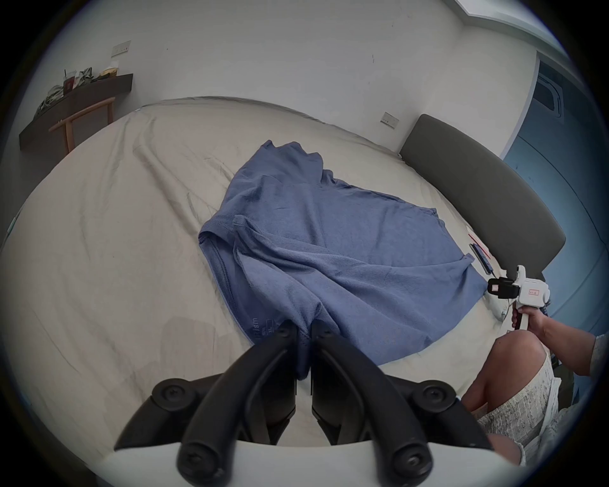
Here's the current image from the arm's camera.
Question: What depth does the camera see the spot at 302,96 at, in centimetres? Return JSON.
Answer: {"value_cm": 96}

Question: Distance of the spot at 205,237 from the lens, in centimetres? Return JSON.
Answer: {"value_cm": 17}

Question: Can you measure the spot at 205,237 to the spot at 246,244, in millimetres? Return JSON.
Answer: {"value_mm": 49}

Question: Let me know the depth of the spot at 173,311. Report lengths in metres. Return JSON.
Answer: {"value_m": 0.13}

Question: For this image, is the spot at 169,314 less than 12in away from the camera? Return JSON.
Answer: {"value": true}

